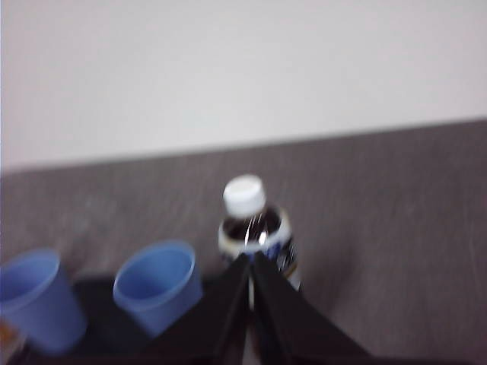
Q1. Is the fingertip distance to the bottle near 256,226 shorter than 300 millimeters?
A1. Yes

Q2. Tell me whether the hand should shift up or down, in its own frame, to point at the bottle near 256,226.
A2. Down

